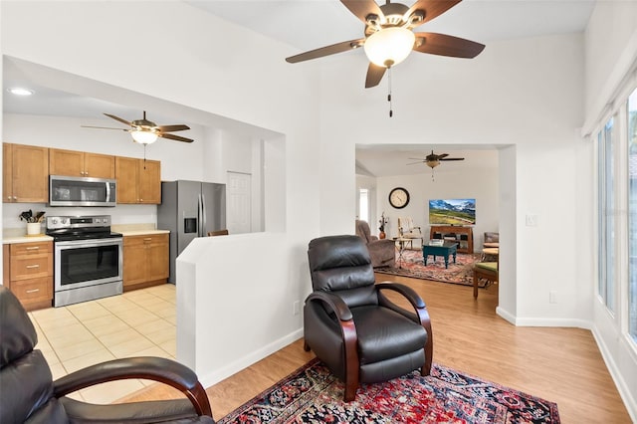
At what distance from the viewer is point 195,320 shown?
6.92 ft

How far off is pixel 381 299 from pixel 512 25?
294cm

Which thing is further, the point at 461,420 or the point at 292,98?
the point at 292,98

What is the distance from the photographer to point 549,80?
10.4 ft

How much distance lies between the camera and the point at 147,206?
5262 millimetres

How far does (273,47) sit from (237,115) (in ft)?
2.85

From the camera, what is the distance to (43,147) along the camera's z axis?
3980 mm

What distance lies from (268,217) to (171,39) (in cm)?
167

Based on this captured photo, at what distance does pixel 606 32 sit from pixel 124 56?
3.49 meters

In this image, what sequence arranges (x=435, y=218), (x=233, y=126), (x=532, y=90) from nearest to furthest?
(x=233, y=126)
(x=532, y=90)
(x=435, y=218)

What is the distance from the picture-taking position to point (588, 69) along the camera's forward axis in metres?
2.90

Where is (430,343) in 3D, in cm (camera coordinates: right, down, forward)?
(84, 99, 221)

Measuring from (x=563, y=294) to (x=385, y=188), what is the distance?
7.41 m

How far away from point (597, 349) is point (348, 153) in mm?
2967

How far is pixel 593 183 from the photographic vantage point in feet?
9.89

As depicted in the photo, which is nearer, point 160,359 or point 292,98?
point 160,359

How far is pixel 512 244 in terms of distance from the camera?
10.9 feet

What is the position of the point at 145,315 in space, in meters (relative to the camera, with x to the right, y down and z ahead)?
(-2.14, 1.27, 3.63)

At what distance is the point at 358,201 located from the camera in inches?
432

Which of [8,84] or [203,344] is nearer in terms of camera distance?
[203,344]

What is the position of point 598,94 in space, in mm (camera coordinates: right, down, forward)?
(2393, -1007, 2508)

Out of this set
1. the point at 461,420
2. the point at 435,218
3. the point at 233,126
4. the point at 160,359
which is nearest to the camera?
the point at 160,359

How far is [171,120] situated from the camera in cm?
489
